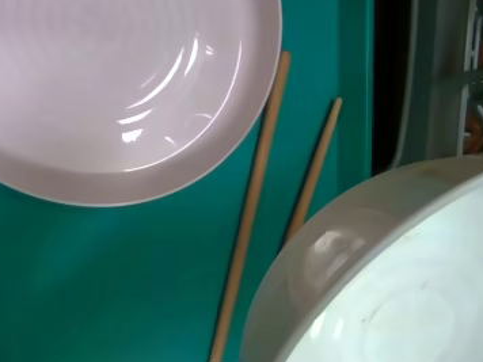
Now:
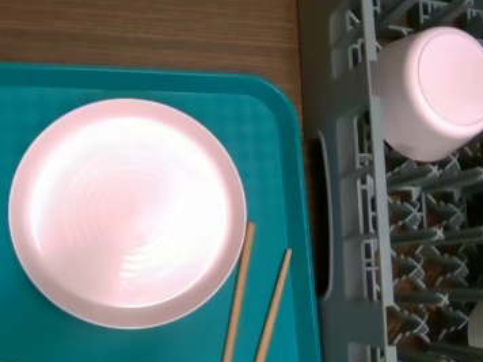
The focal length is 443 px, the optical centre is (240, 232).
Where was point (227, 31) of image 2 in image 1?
out of view
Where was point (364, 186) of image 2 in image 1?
out of view
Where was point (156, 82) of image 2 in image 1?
out of view
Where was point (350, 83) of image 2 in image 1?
out of view
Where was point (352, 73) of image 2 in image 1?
out of view
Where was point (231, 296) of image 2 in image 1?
[251, 161]
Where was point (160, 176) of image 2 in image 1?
out of view
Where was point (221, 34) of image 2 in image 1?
out of view
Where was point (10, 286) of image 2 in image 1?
out of view
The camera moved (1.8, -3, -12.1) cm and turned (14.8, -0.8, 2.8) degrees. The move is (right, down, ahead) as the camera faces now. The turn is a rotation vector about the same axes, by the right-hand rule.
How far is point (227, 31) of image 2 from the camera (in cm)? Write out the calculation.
Same point in image 1: out of view, so can't triangulate
Depth ≈ 41.8 cm
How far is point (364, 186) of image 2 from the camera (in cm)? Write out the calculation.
Same point in image 1: out of view, so can't triangulate
Depth ≈ 36.0 cm
